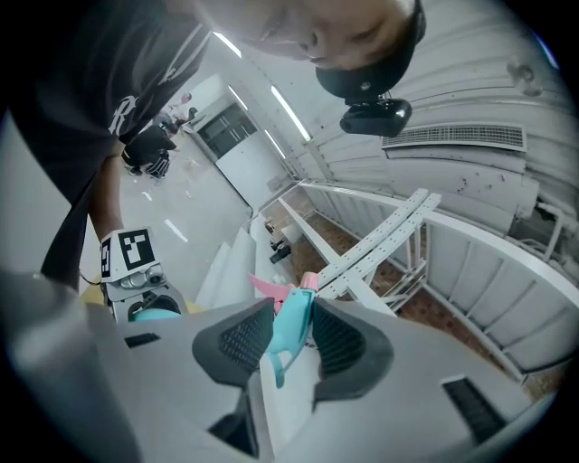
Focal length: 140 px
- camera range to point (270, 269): 1044 millimeters
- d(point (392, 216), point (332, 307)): 628 millimeters
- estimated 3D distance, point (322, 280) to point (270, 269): 602 millimeters
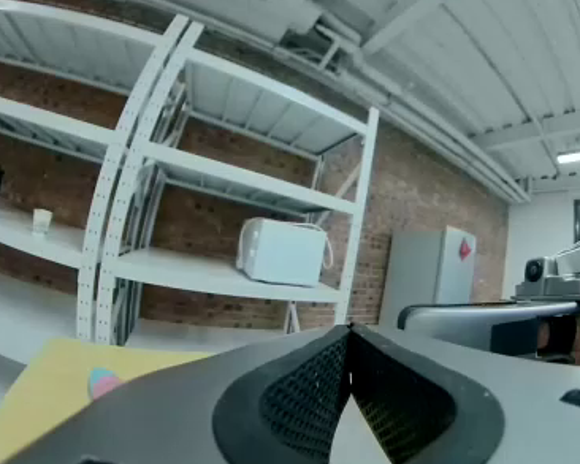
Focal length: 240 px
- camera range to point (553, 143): 1646 millimeters
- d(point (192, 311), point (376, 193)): 1674 millimeters
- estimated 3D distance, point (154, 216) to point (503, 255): 4571 millimeters
